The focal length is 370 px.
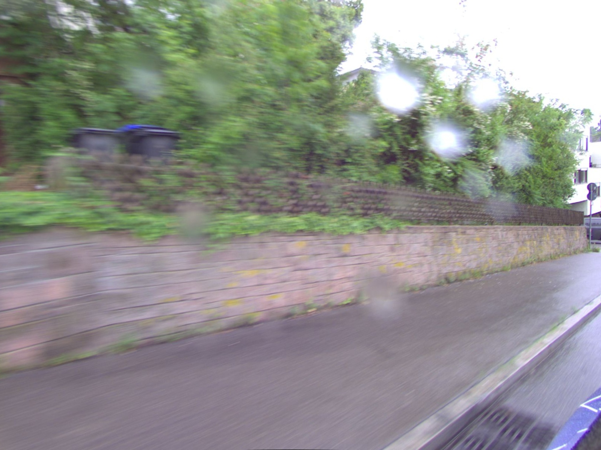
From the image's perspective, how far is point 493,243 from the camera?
31.3 feet

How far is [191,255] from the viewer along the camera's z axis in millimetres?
4005

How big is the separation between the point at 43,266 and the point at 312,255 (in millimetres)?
3126

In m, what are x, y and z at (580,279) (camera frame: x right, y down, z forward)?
(6.57, 1.24, 8.89)

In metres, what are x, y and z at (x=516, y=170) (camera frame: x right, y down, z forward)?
(7.38, -1.81, 12.86)

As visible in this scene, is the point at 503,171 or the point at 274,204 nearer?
the point at 274,204

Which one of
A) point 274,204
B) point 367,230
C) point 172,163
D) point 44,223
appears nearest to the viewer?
point 44,223

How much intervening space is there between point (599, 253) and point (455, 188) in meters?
10.6

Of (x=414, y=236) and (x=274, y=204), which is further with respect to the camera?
(x=414, y=236)

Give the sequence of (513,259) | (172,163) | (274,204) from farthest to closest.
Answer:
(513,259) → (274,204) → (172,163)

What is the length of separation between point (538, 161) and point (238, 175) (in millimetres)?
13762

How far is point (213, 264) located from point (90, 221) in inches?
52.4

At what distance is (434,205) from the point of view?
7690mm

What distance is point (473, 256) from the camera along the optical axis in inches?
344

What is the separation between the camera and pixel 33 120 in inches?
227

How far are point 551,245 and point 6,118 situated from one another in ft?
52.6

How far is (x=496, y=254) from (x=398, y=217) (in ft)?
13.4

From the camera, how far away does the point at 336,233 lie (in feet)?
18.2

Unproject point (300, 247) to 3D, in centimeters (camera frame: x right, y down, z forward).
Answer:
(0, 29, 503)

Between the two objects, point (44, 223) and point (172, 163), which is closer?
point (44, 223)

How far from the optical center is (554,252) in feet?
44.7

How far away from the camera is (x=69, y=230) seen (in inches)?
128

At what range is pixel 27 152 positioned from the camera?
616 cm
